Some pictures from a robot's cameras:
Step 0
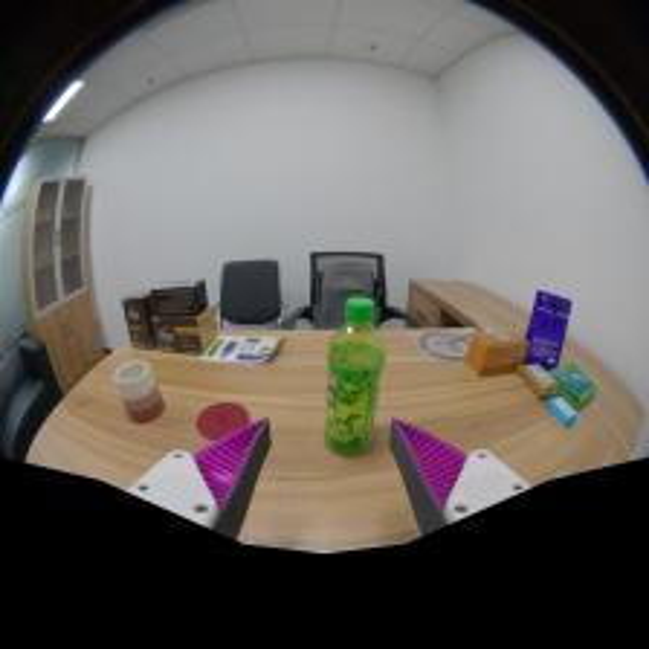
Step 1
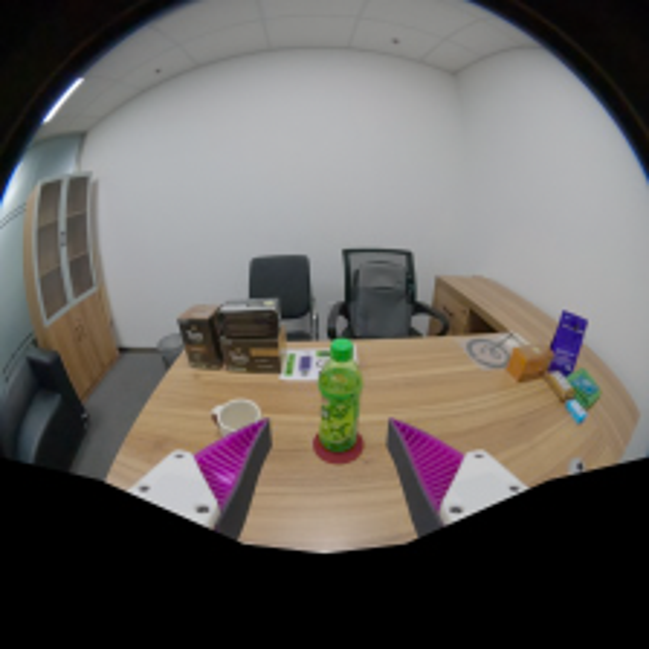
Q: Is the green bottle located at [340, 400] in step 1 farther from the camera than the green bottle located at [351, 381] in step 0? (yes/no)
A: Yes
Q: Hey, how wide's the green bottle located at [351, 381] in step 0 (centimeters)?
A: 5.2 centimeters
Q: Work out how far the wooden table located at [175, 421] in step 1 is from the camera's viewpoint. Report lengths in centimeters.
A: 43.3 centimeters
